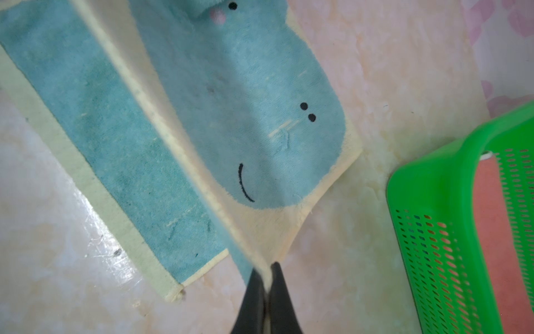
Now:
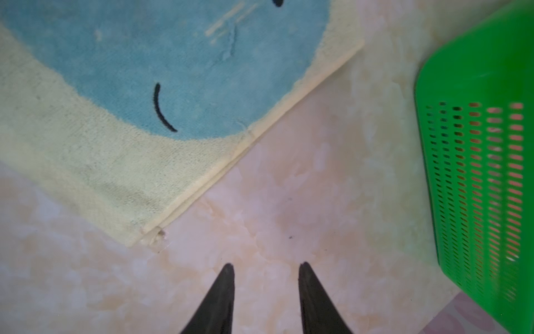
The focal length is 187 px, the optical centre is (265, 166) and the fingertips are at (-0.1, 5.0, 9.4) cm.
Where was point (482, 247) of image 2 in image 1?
out of view
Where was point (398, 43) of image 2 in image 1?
[369, 159]
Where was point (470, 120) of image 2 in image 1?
[427, 228]
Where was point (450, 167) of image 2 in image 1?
[422, 267]
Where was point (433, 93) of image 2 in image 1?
[400, 201]
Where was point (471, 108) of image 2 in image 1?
[426, 219]
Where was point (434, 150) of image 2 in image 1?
[407, 249]
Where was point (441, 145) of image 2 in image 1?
[412, 246]
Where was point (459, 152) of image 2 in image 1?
[425, 255]
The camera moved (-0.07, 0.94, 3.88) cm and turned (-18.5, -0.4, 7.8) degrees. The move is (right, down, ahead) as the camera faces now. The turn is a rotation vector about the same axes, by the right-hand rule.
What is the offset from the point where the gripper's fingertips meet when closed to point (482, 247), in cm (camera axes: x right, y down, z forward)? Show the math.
Same point in image 1: out of view, so can't triangulate
Depth by eye ≈ 18.9 cm
Right of the camera ≈ 22.1 cm
Down from the camera ≈ 7.6 cm
Offset = (right, down, depth) - fingertips = (22.1, 7.6, 18.9) - (-0.1, 5.0, 9.4) = (22.2, 2.6, 9.5) cm
Between the fingers? no
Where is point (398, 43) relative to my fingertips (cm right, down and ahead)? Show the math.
Same point in image 1: (369, 159)
Lens distortion: small, but non-square pixels can throw off triangulation
Depth by eye ≈ 17.7 cm
Right of the camera ≈ 12.6 cm
Down from the camera ≈ -11.0 cm
Offset = (right, down, depth) - fingertips = (12.6, -11.0, 17.7) - (-0.1, 5.0, 9.4) = (12.7, -16.0, 8.3) cm
Between the fingers? no
